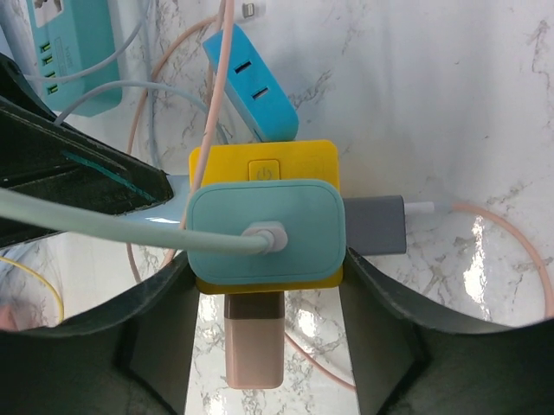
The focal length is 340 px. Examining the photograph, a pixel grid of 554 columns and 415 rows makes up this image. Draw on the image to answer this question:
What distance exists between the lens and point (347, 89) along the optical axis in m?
0.184

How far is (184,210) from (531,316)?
0.166m

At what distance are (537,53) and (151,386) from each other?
0.195 metres

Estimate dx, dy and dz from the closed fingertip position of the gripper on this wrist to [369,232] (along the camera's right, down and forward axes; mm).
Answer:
(45, -10, 6)

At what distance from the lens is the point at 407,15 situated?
0.552 ft

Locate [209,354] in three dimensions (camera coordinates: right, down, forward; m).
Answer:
(-0.047, 0.106, 0.243)

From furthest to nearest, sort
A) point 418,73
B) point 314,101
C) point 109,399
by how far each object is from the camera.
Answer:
1. point 314,101
2. point 418,73
3. point 109,399

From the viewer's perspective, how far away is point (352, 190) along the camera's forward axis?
0.188m

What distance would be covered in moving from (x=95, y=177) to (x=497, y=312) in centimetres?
19.2

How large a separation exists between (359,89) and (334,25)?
39mm

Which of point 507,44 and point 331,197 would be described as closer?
point 331,197

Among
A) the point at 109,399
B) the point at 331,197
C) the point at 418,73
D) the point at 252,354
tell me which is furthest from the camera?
the point at 418,73

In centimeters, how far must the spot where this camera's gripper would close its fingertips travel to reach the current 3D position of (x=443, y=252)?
9.0

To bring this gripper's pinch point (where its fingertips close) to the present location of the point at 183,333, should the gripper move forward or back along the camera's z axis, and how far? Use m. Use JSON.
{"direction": "back", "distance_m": 0.035}

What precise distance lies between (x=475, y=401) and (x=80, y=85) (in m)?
0.275

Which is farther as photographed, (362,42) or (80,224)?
(362,42)

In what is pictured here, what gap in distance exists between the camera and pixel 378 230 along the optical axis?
15.4 cm

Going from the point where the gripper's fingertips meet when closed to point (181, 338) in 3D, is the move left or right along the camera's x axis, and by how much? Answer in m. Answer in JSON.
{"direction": "left", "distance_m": 0.029}

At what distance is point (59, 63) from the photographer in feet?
0.792

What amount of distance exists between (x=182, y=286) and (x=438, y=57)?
6.21 inches

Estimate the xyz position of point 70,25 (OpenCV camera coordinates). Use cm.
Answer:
(-14.3, -12.8, 23.3)

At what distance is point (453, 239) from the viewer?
0.168m

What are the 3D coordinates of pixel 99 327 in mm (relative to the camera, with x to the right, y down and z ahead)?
(-36, 24, 68)

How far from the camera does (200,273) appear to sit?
0.372ft

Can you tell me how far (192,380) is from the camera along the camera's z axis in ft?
0.829

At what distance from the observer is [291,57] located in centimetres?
19.7

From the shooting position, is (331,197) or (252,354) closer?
(331,197)
